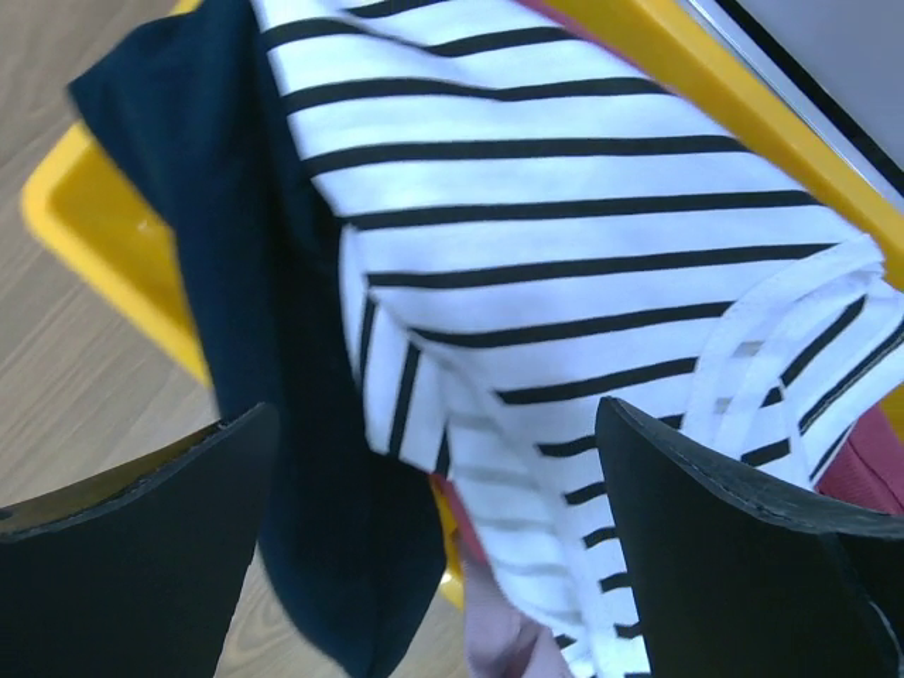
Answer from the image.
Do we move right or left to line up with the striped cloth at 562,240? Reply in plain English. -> In this image, the striped cloth at 562,240 sits on the gripper's right.
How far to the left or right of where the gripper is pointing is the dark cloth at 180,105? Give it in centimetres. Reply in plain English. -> The side offset from the fingertips to the dark cloth at 180,105 works out to 8.2 centimetres to the left.
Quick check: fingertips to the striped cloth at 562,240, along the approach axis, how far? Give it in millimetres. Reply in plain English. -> Along the tool axis, the striped cloth at 562,240 sits beyond the tool tip by 48 millimetres.
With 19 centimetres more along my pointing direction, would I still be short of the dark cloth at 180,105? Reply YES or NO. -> NO
